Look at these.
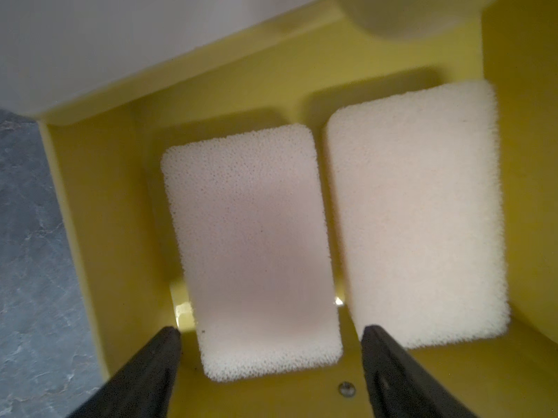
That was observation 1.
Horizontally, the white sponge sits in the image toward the right.
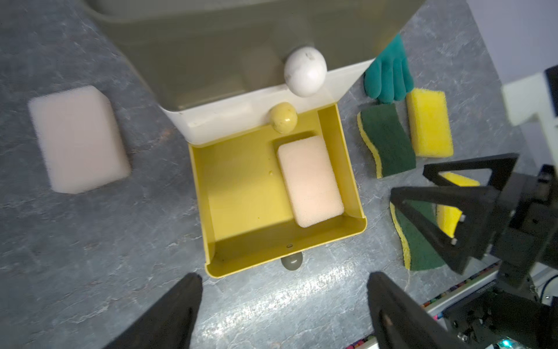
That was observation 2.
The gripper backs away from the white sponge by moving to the right.
